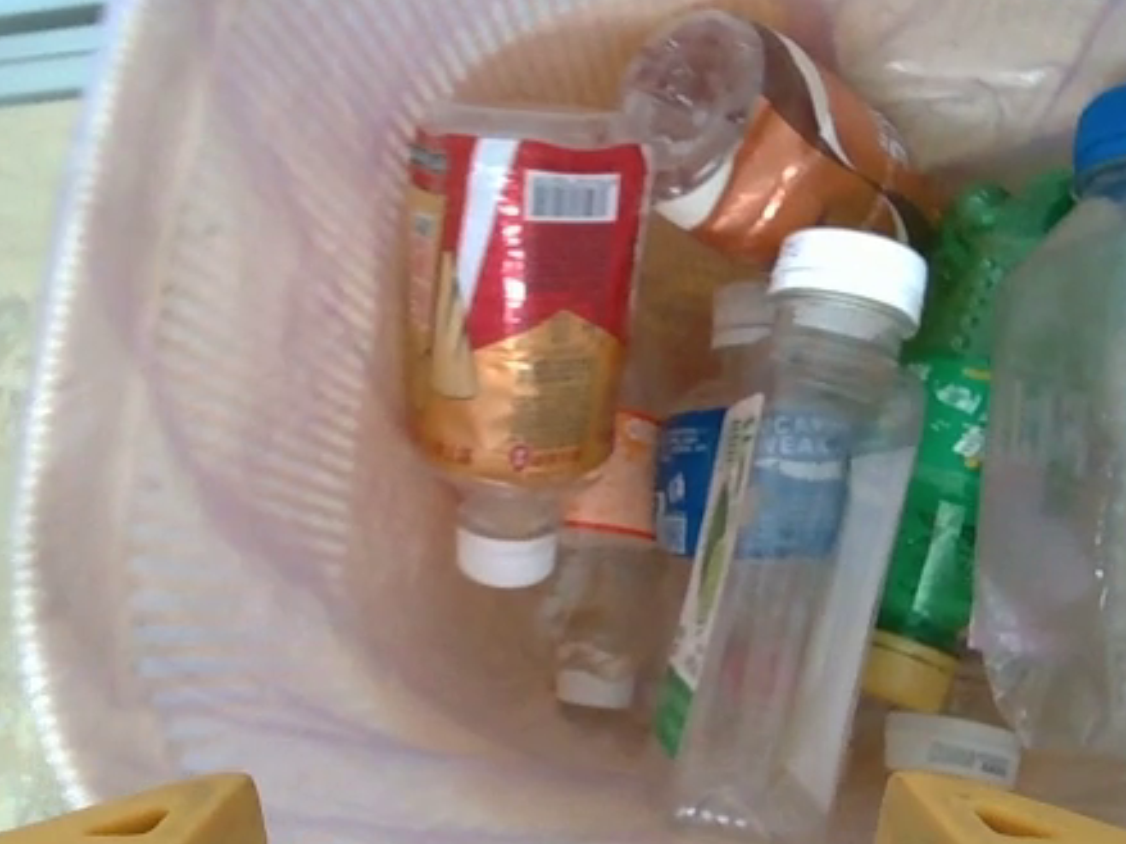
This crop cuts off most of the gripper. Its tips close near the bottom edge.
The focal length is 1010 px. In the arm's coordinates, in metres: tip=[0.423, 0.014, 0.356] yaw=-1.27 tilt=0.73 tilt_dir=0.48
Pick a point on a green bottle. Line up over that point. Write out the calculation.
Green bottle: at (993, 224)
Where the gripper would land: (675, 753)
Error right in the image ≈ 0.094 m
Error up in the image ≈ 0.149 m
Image right, in the arm's axes = (cos(yaw), sin(yaw)) = (cos(-1.27), sin(-1.27)) = (0.296, -0.955)
Image up, in the arm's axes = (-sin(yaw), cos(yaw)) = (0.955, 0.296)
Move = error right × image right + error up × image up = 0.094 × (0.296, -0.955) + 0.149 × (0.955, 0.296) = (0.170, -0.046) m
Goal = tip + move = (0.423, 0.014) + (0.170, -0.046) = (0.593, -0.032) m
Distance to move = √(0.170² + (-0.046)²) = 0.176 m
Lined up before moving (within 0.02 m)? 0.176 ≥ 0.02, so no
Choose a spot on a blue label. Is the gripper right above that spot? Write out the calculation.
Blue label: at (686, 450)
Where the gripper would land: (675, 753)
Error right in the image ≈ 0.002 m
Error up in the image ≈ 0.090 m
Image right, in the arm's axes = (cos(yaw), sin(yaw)) = (cos(-1.27), sin(-1.27)) = (0.296, -0.955)
Image up, in the arm's axes = (-sin(yaw), cos(yaw)) = (0.955, 0.296)
Move = error right × image right + error up × image up = 0.002 × (0.296, -0.955) + 0.090 × (0.955, 0.296) = (0.087, 0.025) m
Goal = tip + move = (0.423, 0.014) + (0.087, 0.025) = (0.510, 0.039) m
Distance to move = √(0.087² + 0.025²) = 0.091 m
Lined up (within 0.02 m)? 0.091 ≥ 0.02, so no
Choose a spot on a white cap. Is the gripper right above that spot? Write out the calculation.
White cap: at (498, 563)
Where the gripper would land: (675, 753)
Error right in the image ≈ -0.051 m
Error up in the image ≈ 0.051 m
Image right, in the arm's axes = (cos(yaw), sin(yaw)) = (cos(-1.27), sin(-1.27)) = (0.296, -0.955)
Image up, in the arm's axes = (-sin(yaw), cos(yaw)) = (0.955, 0.296)
Move = error right × image right + error up × image up = -0.051 × (0.296, -0.955) + 0.051 × (0.955, 0.296) = (0.034, 0.064) m
Goal = tip + move = (0.423, 0.014) + (0.034, 0.064) = (0.457, 0.078) m
Distance to move = √(0.034² + 0.064²) = 0.072 m
Lined up (within 0.02 m)? 0.072 ≥ 0.02, so no
